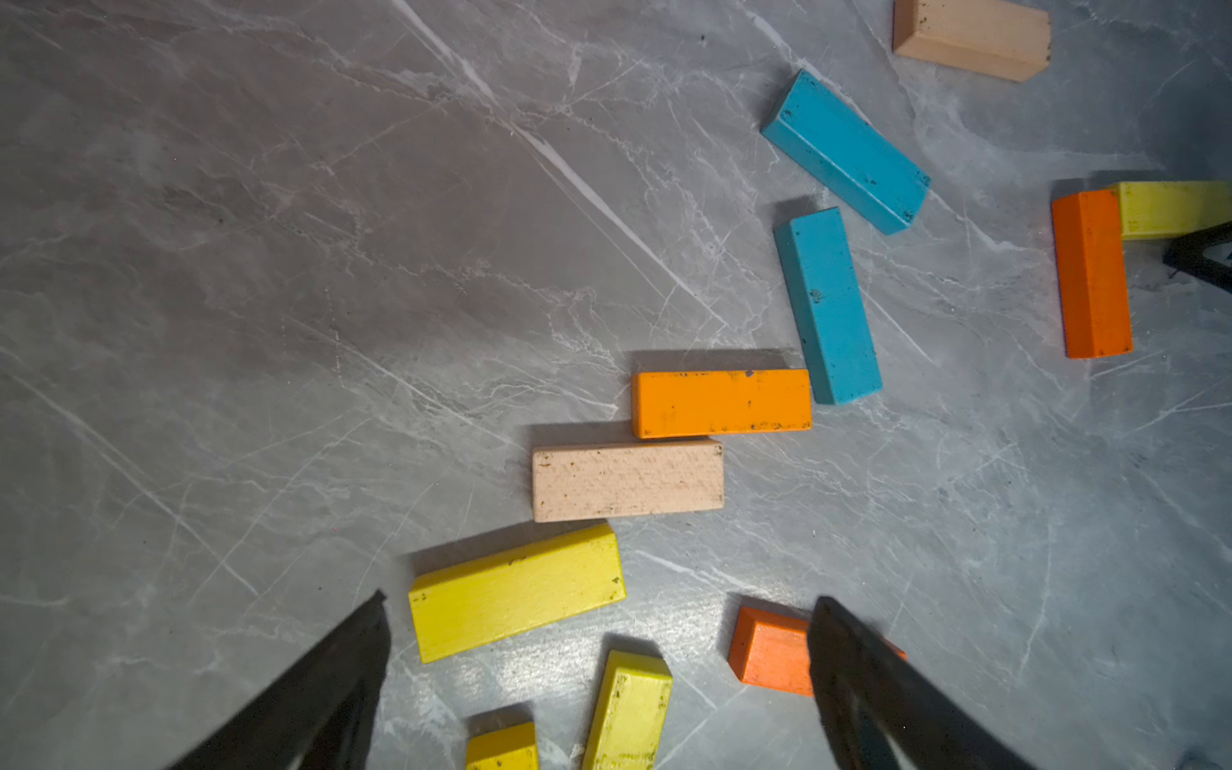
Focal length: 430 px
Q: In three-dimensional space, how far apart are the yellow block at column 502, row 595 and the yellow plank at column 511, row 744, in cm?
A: Best guess: 6.2 cm.
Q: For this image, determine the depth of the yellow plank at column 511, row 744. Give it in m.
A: Approximately 0.185 m.
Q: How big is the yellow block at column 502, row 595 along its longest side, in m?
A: Looks like 0.087 m.
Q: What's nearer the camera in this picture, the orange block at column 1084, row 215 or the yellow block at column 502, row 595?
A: the yellow block
